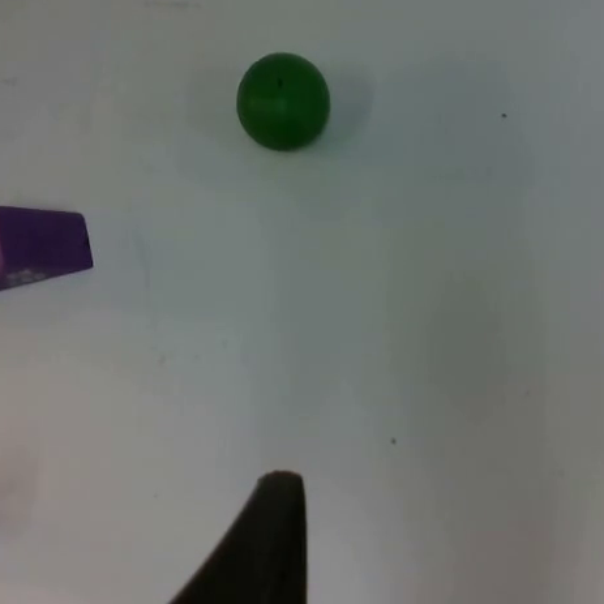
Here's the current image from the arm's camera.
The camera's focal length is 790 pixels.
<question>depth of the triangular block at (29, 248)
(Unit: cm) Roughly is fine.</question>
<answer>36</answer>
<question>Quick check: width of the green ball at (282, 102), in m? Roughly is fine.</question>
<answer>0.04</answer>
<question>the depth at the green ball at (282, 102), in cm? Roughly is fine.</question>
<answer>36</answer>
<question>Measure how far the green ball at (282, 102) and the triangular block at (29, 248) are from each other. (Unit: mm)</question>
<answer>132</answer>
